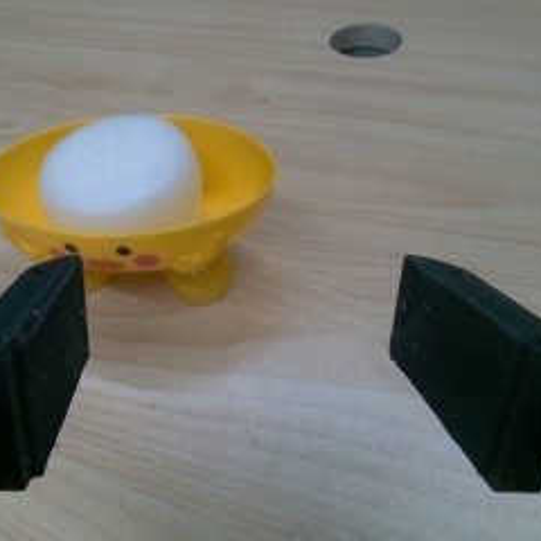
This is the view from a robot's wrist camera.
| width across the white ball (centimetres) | 6.4 |
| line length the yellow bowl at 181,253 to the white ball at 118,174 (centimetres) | 3.8 |
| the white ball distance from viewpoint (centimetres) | 18.5 |
